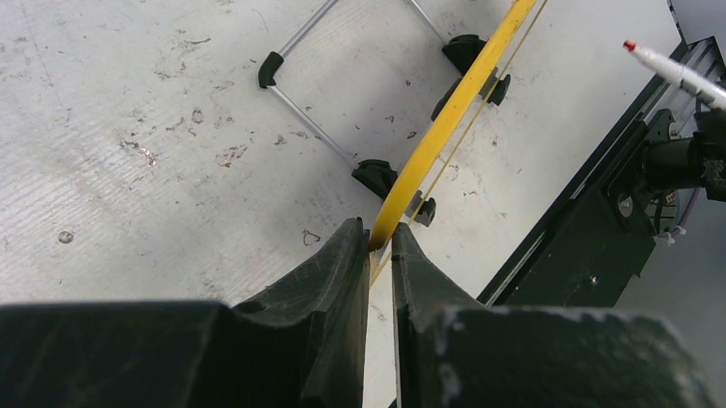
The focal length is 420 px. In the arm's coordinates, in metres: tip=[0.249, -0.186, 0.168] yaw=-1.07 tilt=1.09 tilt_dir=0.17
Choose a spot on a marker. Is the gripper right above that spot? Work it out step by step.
Marker: at (716, 97)
Spot straight below the gripper: (262, 228)
Offset right in the picture ≈ 0.186 m
Offset up in the picture ≈ 0.071 m
Picture right, in the arm's axes = (cos(yaw), sin(yaw)) = (cos(-1.07), sin(-1.07)) = (0.480, -0.877)
Picture up, in the arm's axes = (-sin(yaw), cos(yaw)) = (0.877, 0.480)
Move = offset right × picture right + offset up × picture up = 0.186 × (0.480, -0.877) + 0.071 × (0.877, 0.480) = (0.152, -0.129) m
Target = tip + move = (0.249, -0.186) + (0.152, -0.129) = (0.401, -0.315) m
Distance to move = √(0.152² + (-0.129)²) = 0.199 m
Lined up (within 0.02 m)? 0.199 ≥ 0.02, so no
